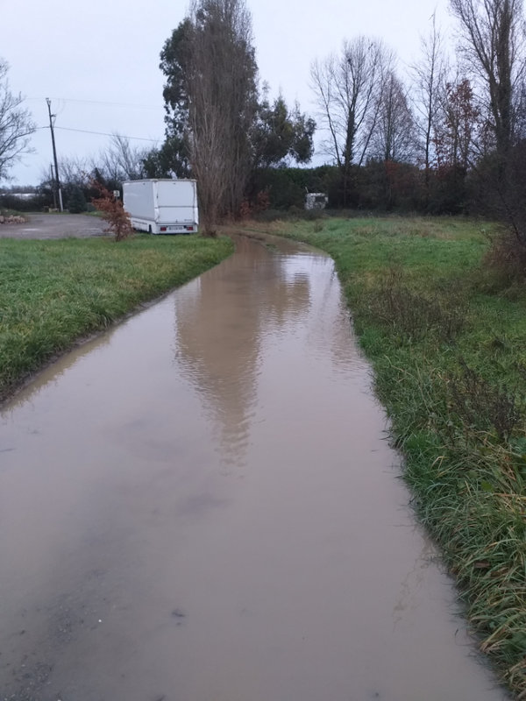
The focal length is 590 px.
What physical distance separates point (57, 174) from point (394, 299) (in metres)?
46.0

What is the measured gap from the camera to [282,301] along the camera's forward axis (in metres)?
12.2

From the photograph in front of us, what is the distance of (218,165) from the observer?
2533 centimetres

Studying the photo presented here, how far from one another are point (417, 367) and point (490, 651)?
13.2 feet

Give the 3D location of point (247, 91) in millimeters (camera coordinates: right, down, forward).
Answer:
(-864, -14592, 33406)

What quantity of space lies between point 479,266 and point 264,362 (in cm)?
710

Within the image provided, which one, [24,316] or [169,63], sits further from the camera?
[169,63]

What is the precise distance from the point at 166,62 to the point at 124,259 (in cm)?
3145

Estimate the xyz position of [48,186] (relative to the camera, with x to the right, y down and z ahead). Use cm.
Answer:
(-1925, -1476, 5325)

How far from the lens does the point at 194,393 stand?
6.46 metres

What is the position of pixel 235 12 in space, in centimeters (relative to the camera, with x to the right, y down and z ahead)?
(-154, -1884, 3306)

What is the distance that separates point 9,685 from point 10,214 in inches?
1670

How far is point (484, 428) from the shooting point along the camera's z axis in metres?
4.75

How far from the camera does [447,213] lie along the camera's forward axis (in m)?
37.8

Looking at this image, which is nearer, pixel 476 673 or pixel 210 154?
pixel 476 673

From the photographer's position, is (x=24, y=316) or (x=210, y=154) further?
(x=210, y=154)

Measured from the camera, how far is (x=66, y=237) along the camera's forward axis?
976 inches

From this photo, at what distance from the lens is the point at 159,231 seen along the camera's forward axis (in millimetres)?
24906

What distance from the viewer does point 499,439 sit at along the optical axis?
14.8 feet

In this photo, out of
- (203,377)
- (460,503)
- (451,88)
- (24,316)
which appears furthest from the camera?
(451,88)

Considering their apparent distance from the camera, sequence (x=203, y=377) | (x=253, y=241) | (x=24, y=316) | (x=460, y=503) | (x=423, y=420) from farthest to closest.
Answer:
(x=253, y=241) → (x=24, y=316) → (x=203, y=377) → (x=423, y=420) → (x=460, y=503)

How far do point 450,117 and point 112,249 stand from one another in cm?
2778

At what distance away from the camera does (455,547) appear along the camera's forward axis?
12.2 feet
